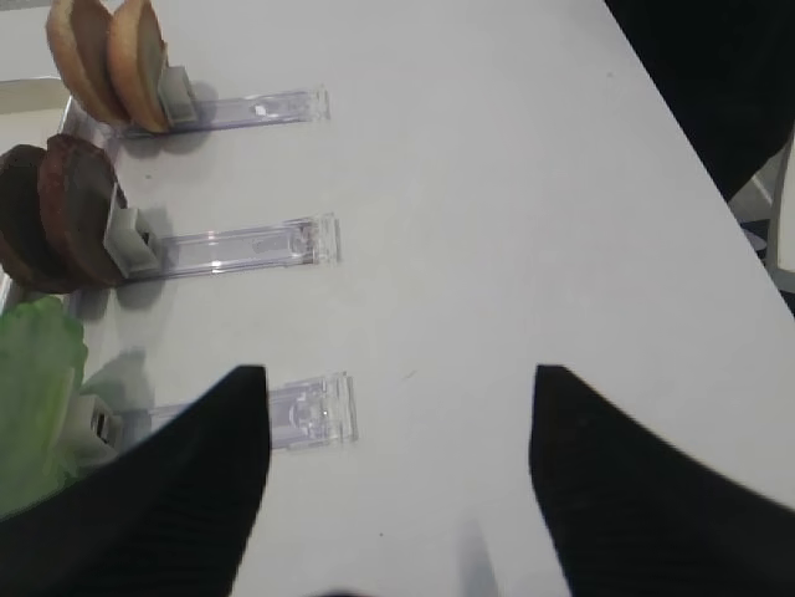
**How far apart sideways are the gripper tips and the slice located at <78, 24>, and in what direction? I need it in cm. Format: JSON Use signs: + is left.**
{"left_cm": 18.7}

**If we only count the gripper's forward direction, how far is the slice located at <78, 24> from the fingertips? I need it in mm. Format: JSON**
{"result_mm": 287}

